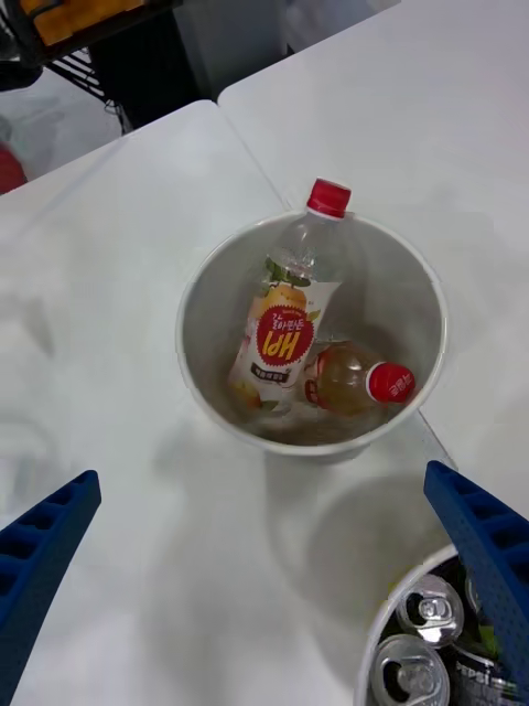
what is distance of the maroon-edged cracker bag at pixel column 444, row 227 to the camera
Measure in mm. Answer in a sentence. The camera can't see the maroon-edged cracker bag from here.
Quick sanity check: the point at column 405, row 322 more than 900 mm out from the camera? Answer yes or no. no
What's the 3D distance the point at column 417, row 585 to the point at column 270, row 254 (mm)? Answer in a sentence. As the crow flies, the point at column 417, row 585 to the point at column 270, row 254 is 308 mm.
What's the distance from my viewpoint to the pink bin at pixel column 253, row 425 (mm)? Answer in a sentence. This image doesn't seem to have a pink bin in it.
